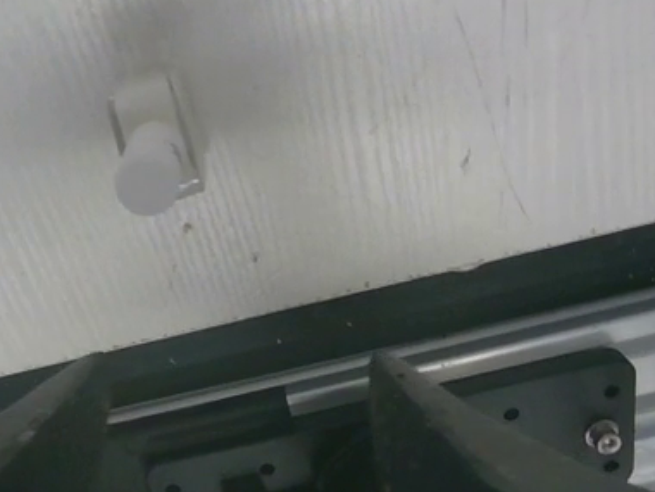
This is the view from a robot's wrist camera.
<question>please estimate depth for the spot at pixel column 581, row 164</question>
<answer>About 24.2 centimeters</answer>
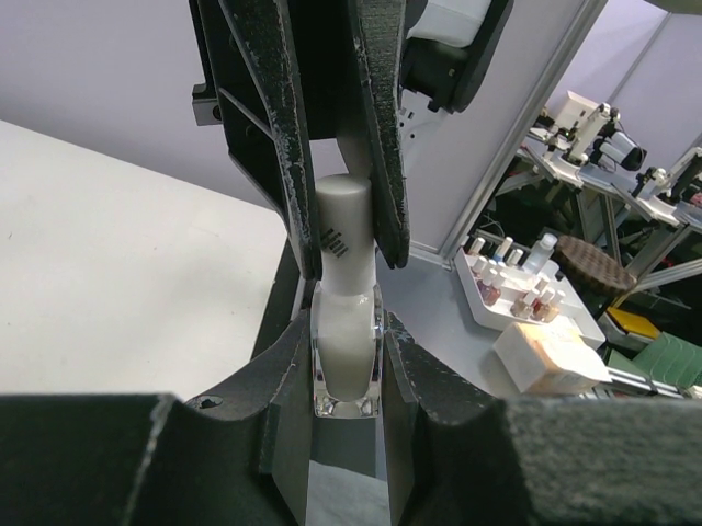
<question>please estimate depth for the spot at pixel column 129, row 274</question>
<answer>About 58.0 centimeters</answer>
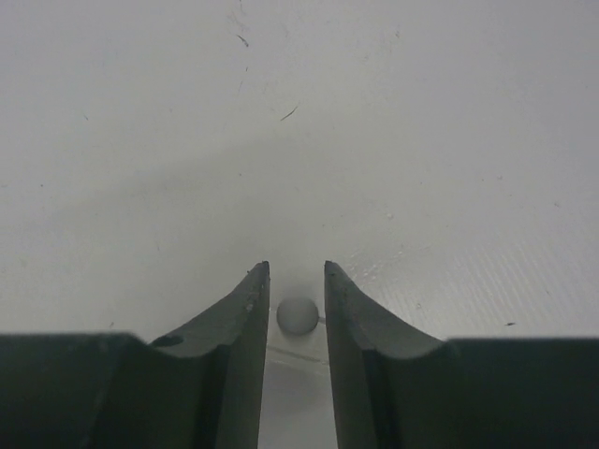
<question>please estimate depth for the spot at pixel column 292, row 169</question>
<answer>About 22.2 centimeters</answer>
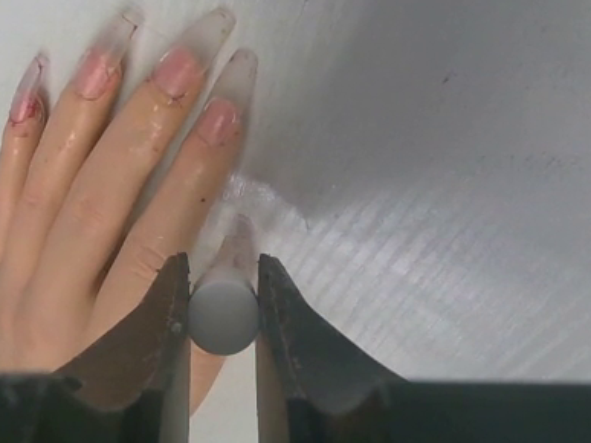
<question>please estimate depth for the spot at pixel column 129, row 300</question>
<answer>About 16.0 centimeters</answer>
